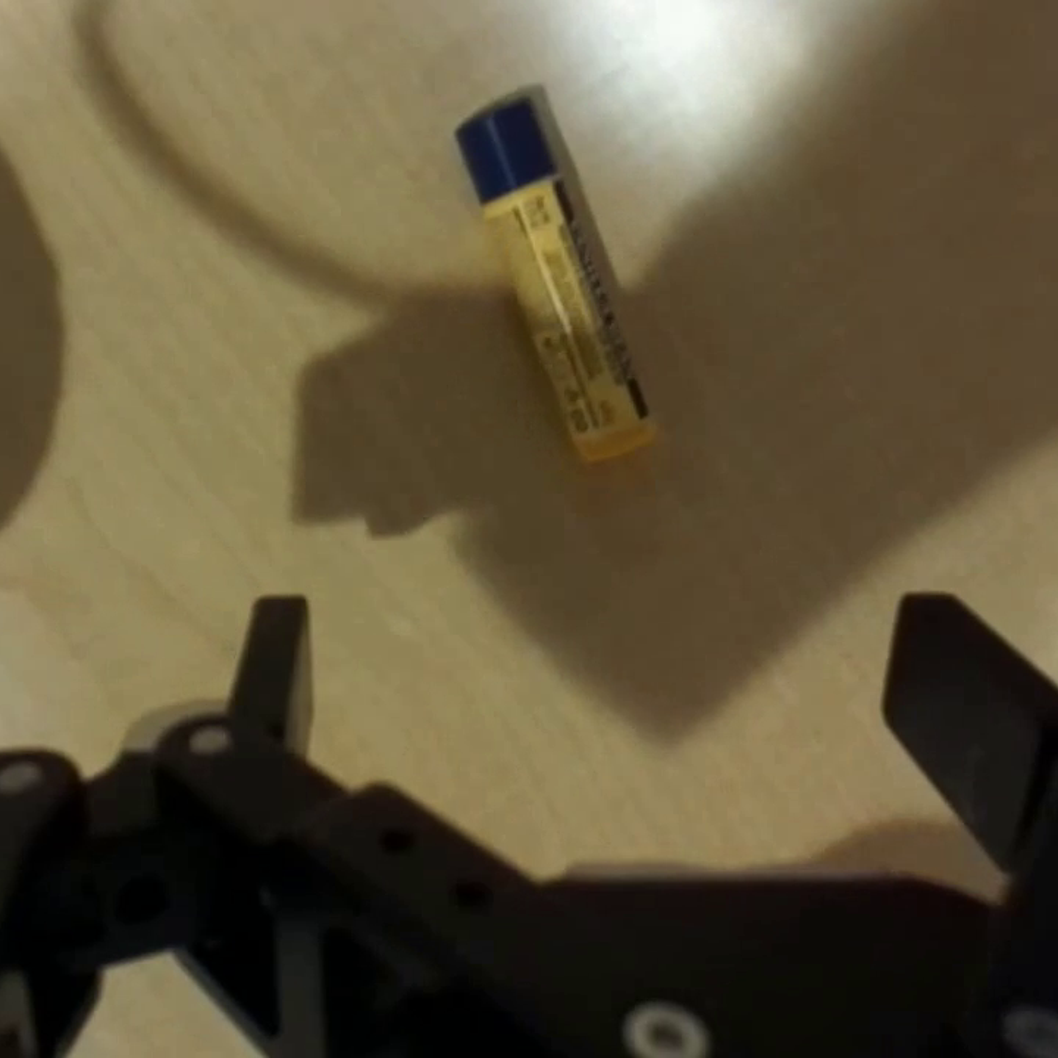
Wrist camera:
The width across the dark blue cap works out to 1.5 centimeters.
